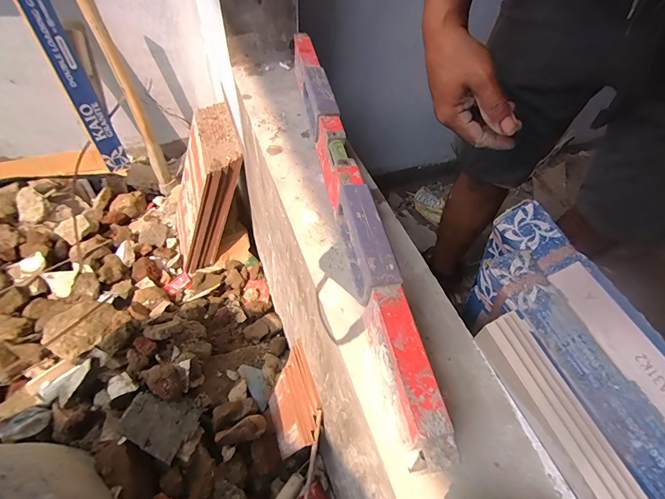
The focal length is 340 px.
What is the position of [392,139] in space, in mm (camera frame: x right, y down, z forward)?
(169, -306, 945)

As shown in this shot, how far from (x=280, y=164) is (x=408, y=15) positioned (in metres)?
0.592

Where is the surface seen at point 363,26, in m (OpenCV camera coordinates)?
(0.064, -0.466, 0.705)

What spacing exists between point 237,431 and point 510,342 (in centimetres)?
56.3

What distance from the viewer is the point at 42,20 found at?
809mm

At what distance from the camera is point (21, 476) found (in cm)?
40.3

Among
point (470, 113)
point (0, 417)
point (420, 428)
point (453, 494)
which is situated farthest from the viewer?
point (0, 417)

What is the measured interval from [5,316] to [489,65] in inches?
39.73

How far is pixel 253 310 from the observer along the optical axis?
0.902 metres

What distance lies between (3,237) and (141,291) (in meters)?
0.359

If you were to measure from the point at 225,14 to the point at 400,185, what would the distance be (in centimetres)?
74.9

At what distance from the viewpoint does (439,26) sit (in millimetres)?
336

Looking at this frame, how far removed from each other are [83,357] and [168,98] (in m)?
0.878

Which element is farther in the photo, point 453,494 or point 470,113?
point 470,113

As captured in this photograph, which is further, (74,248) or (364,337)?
(74,248)

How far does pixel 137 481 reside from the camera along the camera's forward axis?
0.547 m

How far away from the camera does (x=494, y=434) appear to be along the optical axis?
259mm

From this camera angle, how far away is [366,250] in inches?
11.15

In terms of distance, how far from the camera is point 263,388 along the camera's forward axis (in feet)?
2.415

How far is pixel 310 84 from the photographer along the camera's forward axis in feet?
1.452

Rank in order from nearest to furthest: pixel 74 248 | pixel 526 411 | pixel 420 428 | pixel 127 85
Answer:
pixel 420 428 → pixel 526 411 → pixel 74 248 → pixel 127 85

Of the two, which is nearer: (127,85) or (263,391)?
(263,391)

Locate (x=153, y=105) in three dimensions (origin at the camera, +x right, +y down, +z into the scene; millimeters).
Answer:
(-615, -493, 1160)
